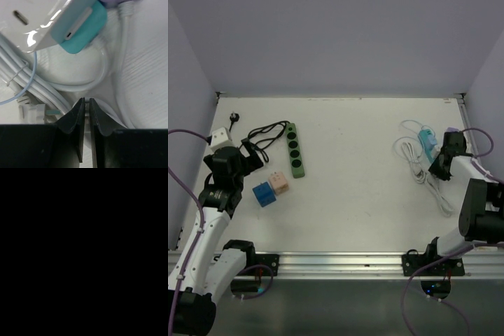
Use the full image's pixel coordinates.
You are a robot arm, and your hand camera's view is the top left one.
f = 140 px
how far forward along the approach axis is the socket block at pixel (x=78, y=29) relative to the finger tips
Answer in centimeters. roughly 2 cm
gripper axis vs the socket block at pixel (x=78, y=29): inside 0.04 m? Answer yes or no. no
